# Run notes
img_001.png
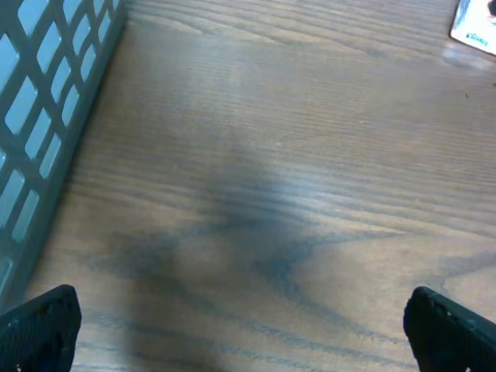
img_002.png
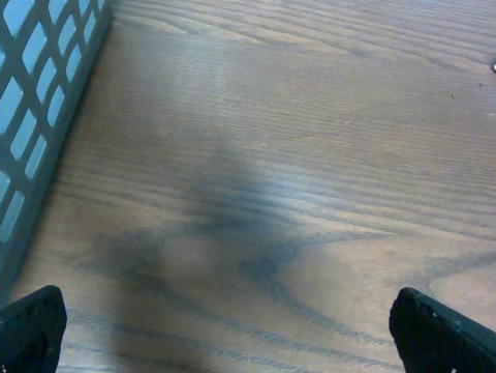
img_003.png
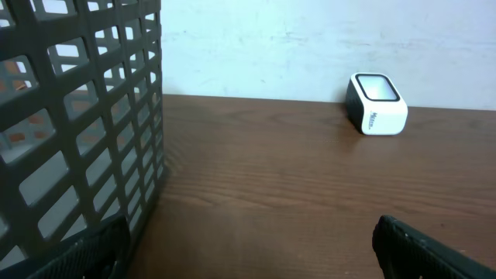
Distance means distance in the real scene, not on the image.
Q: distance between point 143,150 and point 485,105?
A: Roughly 80.9 cm
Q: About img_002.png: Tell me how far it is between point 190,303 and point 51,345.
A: Roughly 12.6 cm
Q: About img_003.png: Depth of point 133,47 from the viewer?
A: Roughly 20.0 cm
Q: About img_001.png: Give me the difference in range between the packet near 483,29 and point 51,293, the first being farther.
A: Roughly 25.7 cm
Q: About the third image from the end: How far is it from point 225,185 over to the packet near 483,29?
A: Roughly 31.5 cm
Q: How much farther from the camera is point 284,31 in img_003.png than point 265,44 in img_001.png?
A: 22.7 cm
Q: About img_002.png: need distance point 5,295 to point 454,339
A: Roughly 21.6 cm
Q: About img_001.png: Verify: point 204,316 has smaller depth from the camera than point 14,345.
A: No
